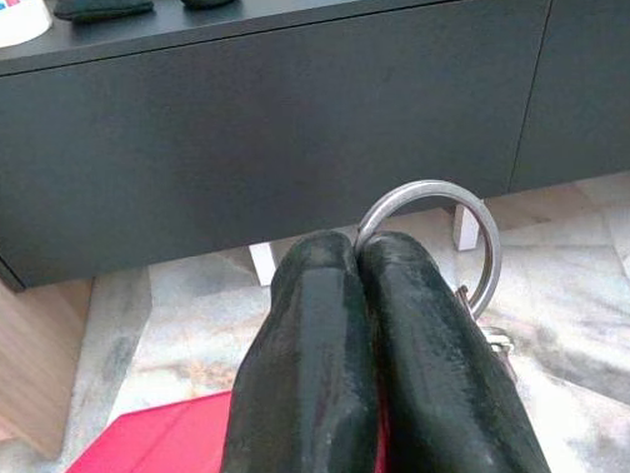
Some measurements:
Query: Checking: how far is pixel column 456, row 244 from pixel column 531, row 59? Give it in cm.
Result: ~44.8 cm
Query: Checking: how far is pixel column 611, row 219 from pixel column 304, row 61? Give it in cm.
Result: ~78.1 cm
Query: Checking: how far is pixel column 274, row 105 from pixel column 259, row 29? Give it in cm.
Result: ~9.4 cm
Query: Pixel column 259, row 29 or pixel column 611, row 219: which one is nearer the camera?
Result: Pixel column 259, row 29
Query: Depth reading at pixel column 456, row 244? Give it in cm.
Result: ~100.3 cm
